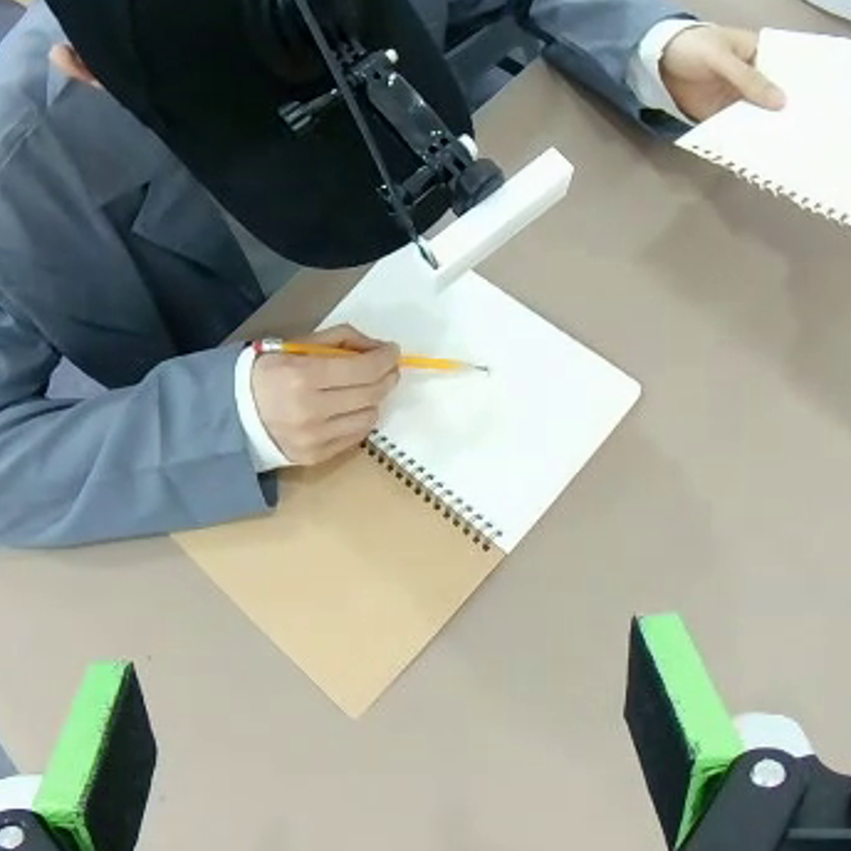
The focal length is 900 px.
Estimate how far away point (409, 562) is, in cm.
55.7
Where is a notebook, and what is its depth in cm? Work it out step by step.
Pixel: (384, 538)
Edges: (262, 627), (524, 308)
Apparent span = √((524 − 262)² + (627 − 308)²) = 413 px
True span ≈ 27.8 cm
Depth = focal length × true span ÷ apparent span = 900 × 27.8 ÷ 413 = 60.6 cm
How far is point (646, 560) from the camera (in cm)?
51.9
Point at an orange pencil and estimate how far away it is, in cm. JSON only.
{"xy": [416, 364], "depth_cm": 60.0}
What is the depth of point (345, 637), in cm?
55.0
